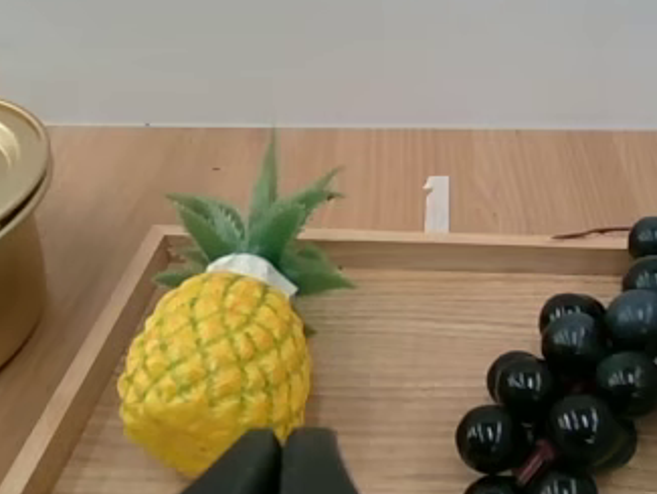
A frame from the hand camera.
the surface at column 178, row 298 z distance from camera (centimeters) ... 25.5
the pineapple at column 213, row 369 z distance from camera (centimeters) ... 23.0
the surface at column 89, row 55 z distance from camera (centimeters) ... 48.9
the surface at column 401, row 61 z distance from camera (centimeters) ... 46.4
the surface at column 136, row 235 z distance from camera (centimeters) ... 40.6
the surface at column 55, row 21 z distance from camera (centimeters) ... 47.8
